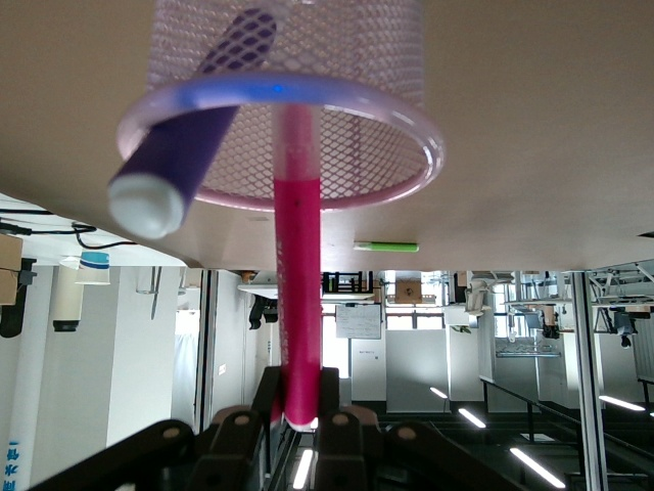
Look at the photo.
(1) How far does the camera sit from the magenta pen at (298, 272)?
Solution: Approximately 5.1 inches.
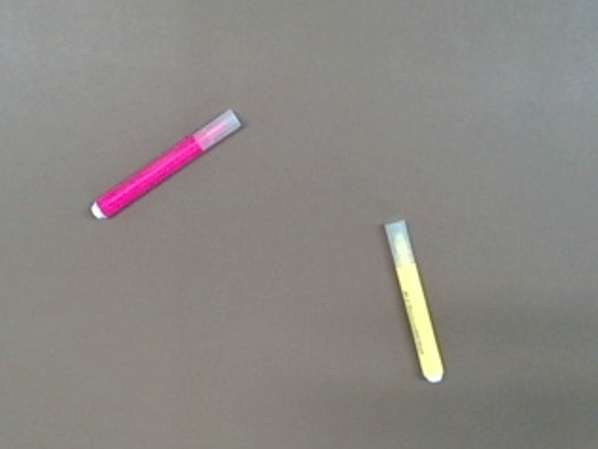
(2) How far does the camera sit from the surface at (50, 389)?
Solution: Approximately 22.9 inches.
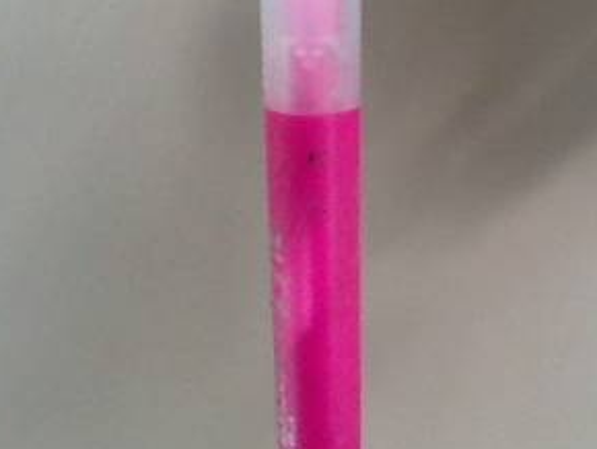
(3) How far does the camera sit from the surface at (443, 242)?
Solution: Approximately 9.2 inches.
